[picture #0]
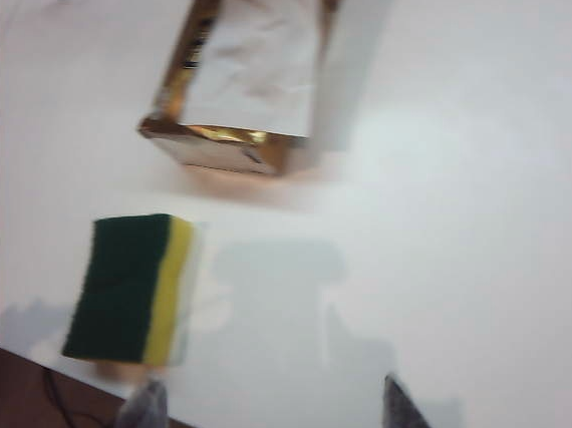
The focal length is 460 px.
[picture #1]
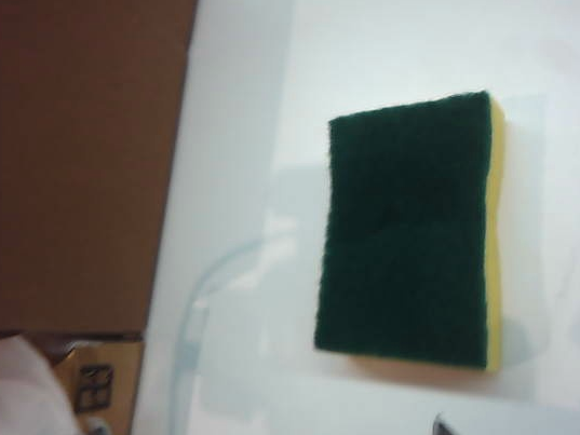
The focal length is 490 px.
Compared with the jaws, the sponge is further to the right in the image.
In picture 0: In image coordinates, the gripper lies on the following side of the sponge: right.
